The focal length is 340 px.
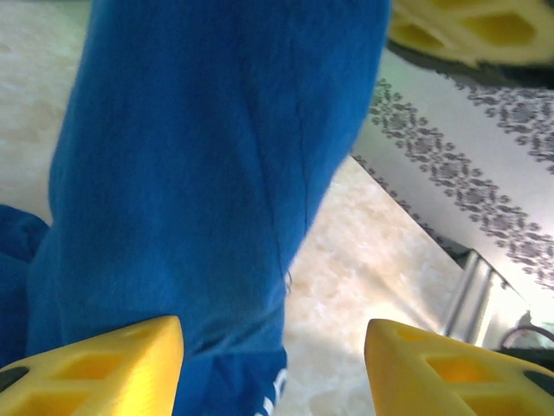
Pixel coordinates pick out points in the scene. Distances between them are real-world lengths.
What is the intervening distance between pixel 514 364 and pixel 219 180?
71 millimetres

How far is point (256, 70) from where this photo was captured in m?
0.066

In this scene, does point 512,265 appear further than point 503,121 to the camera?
Yes

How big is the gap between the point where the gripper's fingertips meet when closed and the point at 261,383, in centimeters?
19.2

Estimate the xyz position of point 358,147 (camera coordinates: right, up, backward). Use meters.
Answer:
(0.168, 0.121, -0.655)

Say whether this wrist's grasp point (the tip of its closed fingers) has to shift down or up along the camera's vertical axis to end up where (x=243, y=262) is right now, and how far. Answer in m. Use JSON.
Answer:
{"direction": "up", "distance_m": 0.021}

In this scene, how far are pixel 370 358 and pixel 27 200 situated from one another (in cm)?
35.0

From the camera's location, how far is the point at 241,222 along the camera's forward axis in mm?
81

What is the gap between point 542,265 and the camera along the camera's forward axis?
542 mm

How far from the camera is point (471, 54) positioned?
0.065 m

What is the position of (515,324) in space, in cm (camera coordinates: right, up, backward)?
(37.9, -17.6, -52.2)

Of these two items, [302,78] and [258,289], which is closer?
[302,78]

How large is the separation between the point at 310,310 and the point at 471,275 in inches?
13.06

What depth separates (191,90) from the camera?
6.8cm

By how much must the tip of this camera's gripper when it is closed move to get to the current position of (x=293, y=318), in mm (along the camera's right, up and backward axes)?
(23, -83, -279)

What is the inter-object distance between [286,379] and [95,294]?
29.7 cm

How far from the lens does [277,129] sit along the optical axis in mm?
71

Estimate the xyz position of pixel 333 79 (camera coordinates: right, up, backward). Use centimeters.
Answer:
(1.2, 2.6, -6.8)

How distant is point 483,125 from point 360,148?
0.680 feet

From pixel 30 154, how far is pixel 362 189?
1.473 ft

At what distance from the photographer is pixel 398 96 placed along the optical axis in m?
0.570

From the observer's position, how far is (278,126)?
7.0 cm

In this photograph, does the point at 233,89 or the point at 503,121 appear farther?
the point at 503,121

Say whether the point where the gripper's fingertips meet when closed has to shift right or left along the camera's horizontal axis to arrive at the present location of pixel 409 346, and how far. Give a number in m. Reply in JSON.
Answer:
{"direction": "right", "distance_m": 0.029}

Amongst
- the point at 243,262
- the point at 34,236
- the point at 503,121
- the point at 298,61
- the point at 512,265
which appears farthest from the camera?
the point at 512,265

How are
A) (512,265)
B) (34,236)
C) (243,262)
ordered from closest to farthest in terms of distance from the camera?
(243,262) → (34,236) → (512,265)

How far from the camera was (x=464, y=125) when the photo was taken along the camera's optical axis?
526 mm
